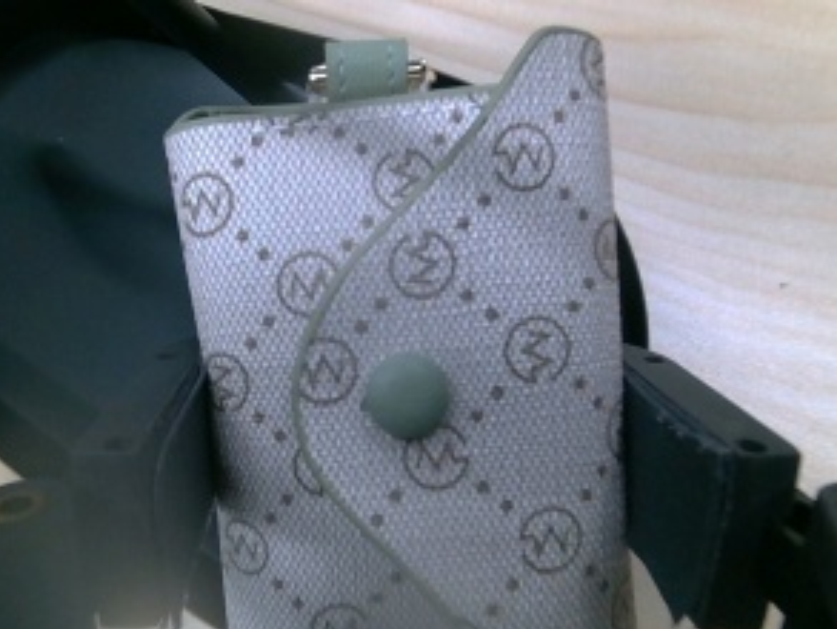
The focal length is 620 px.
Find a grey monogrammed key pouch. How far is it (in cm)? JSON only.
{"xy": [415, 401], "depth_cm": 7.5}
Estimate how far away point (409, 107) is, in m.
0.073
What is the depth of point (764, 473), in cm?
6.5
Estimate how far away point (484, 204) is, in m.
0.073
